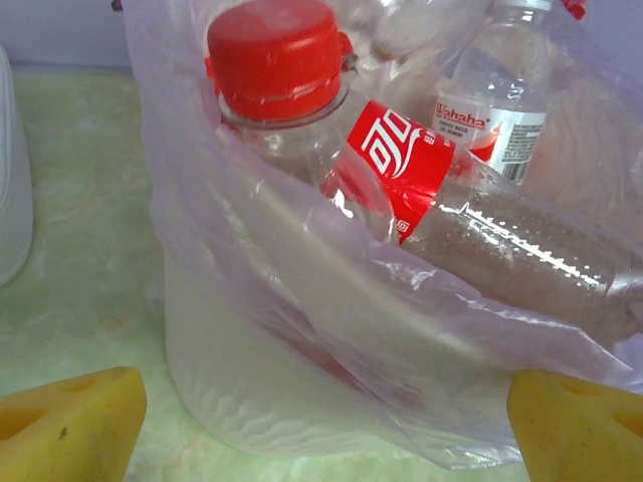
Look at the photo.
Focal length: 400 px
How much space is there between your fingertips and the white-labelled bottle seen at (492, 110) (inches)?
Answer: Looks like 8 inches.
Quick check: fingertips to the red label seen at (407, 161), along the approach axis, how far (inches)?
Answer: Looks like 4 inches.
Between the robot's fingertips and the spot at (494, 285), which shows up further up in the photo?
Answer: The spot at (494, 285) is further up in the photo.
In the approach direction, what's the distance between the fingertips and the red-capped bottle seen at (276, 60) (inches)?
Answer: I'd say 1 inch.
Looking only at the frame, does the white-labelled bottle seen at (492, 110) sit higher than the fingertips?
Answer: Yes.
